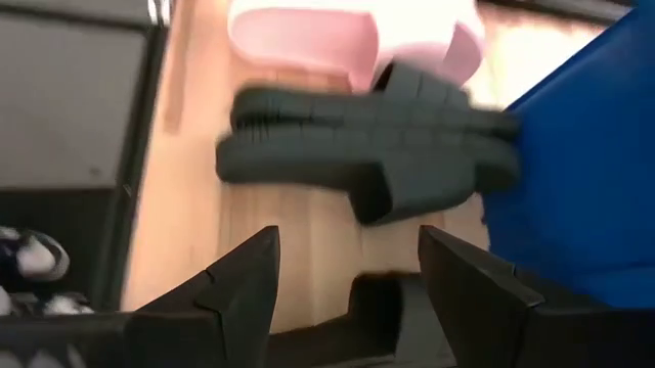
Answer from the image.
Guess how far the surface at [515, 319] is from the lens.
(a) 8.9 centimeters
(b) 6.1 centimeters
b
Looking at this photo, what's the depth of the surface at [219, 234]?
(a) 26.7 centimeters
(b) 12.4 centimeters
(c) 5.8 centimeters
(d) 2.7 centimeters
a
Let me know the depth of the surface at [507, 187].
(a) 46.0 centimeters
(b) 79.5 centimeters
(c) 26.7 centimeters
(d) 15.4 centimeters
c
Which one is closer up, the surface at [609, 273] or the surface at [463, 337]?
(a) the surface at [463, 337]
(b) the surface at [609, 273]
a
How far is the surface at [375, 326] from where the picture was taken?
(a) 34.9 centimeters
(b) 20.8 centimeters
b
How far does the camera sit from the surface at [581, 185]?
(a) 11.7 centimeters
(b) 22.7 centimeters
b
